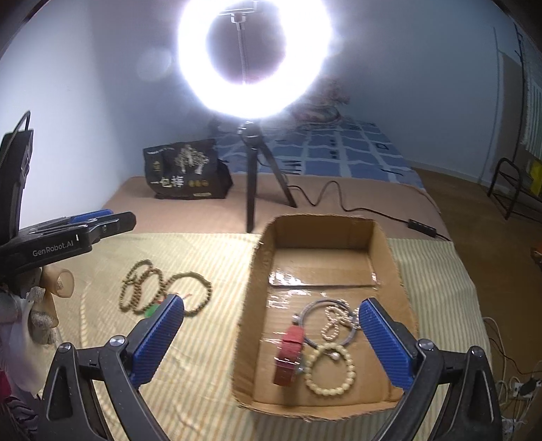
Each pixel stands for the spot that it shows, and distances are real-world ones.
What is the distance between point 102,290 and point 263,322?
318mm

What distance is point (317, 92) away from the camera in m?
0.923

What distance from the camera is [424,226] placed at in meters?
0.368

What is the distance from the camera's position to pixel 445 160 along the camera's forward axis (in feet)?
4.346

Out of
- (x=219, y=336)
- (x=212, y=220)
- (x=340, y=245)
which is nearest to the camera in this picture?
(x=219, y=336)

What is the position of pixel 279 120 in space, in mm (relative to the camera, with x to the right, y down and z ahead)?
(44, -540, 1081)

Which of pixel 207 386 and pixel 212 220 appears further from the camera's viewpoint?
pixel 212 220

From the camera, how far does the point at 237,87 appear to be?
0.312m

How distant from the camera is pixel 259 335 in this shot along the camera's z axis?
9.08 inches

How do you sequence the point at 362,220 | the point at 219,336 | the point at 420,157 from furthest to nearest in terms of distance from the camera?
the point at 420,157, the point at 362,220, the point at 219,336

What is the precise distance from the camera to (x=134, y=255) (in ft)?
1.229

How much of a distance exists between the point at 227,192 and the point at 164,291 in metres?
0.312

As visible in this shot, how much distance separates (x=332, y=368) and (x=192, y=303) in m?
0.212

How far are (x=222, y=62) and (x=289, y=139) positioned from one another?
0.676 m

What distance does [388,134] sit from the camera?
138.8 centimetres

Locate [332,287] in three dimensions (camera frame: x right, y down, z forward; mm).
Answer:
(87, 93, 285)

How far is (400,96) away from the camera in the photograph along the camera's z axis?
118.0 cm

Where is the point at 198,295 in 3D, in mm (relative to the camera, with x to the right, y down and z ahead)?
(-109, 111, 298)

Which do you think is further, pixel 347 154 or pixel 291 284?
pixel 347 154

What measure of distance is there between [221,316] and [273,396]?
12.9 centimetres

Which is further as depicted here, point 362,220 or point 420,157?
point 420,157

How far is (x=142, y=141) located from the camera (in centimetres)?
71.9

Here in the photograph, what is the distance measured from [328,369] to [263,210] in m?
0.345
